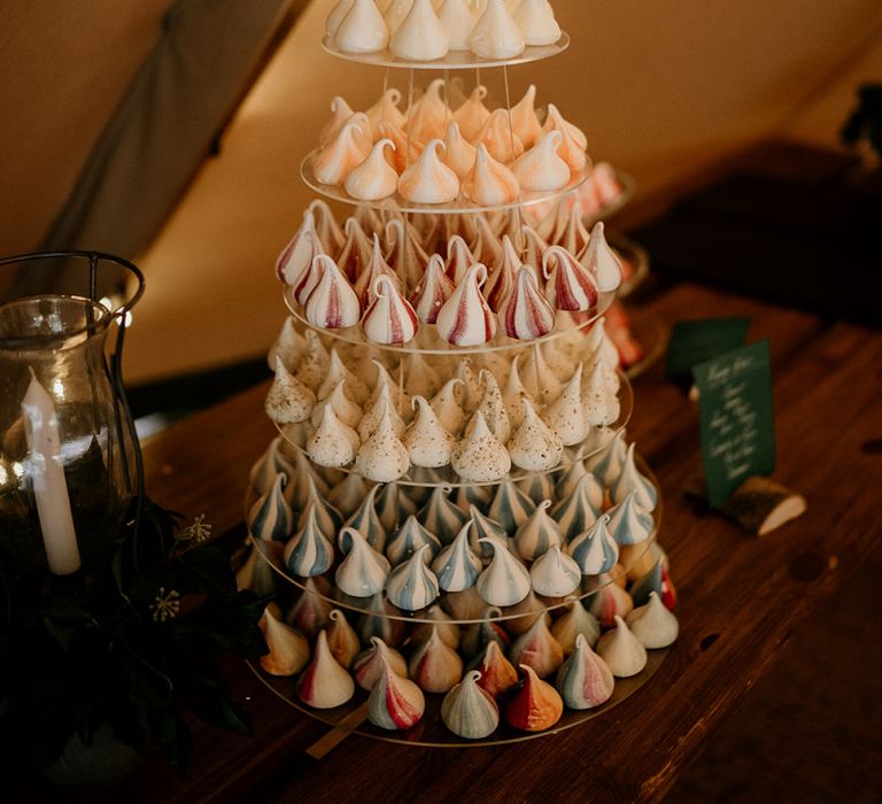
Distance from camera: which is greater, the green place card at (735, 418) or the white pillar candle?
the green place card
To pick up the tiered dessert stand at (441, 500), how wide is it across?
0.323 m
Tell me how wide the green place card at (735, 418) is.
0.069 m
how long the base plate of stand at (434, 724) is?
0.296 m
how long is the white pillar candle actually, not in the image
0.142 m
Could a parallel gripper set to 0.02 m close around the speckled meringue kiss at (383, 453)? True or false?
false
